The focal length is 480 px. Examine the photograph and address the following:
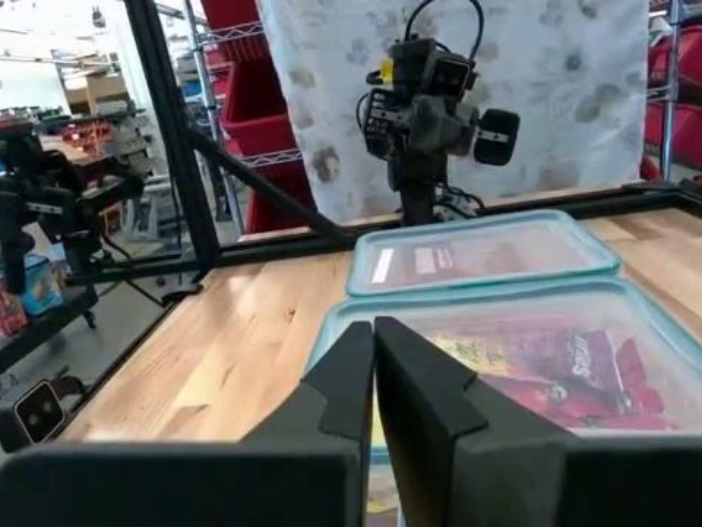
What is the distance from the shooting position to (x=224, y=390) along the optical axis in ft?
1.463

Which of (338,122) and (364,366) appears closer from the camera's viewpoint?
(364,366)

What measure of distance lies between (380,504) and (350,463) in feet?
0.978

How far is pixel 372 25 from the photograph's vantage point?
120.4cm

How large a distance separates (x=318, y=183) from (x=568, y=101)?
720 mm

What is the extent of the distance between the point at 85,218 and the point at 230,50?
2.429 ft

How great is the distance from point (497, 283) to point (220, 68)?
127.5cm

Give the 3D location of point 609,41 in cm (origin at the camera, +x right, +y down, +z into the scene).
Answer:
(67.3, -57.8, 126.2)

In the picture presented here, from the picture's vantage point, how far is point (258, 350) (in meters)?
0.507

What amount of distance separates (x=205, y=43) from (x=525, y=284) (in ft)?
4.128

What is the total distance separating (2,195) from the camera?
0.769 m

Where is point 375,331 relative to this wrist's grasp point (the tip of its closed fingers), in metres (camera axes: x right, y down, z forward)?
(-0.001, -0.005, -0.013)

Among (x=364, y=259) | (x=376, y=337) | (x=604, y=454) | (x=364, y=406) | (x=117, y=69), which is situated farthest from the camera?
(x=117, y=69)

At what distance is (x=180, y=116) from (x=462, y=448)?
2.563 feet

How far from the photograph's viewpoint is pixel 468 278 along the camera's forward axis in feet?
1.426

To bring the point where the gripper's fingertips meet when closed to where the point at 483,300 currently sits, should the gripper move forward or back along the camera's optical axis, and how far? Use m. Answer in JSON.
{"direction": "forward", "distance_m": 0.297}

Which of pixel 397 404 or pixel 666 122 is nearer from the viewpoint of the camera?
pixel 397 404

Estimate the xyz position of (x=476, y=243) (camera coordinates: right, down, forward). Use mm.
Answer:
(135, -21, 521)

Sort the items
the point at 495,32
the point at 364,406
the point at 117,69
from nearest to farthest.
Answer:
the point at 364,406 → the point at 495,32 → the point at 117,69

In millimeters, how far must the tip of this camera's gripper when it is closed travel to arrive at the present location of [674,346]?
272

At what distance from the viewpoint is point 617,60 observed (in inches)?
50.38

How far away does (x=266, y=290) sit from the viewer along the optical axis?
666 mm

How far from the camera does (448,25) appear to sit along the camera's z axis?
1219 mm

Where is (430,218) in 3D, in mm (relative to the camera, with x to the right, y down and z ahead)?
(124, -70, 754)

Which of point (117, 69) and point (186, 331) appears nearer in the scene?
point (186, 331)

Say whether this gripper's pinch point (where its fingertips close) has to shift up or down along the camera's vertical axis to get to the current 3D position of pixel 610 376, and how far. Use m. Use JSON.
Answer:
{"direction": "down", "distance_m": 0.053}

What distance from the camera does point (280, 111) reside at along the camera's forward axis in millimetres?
1420
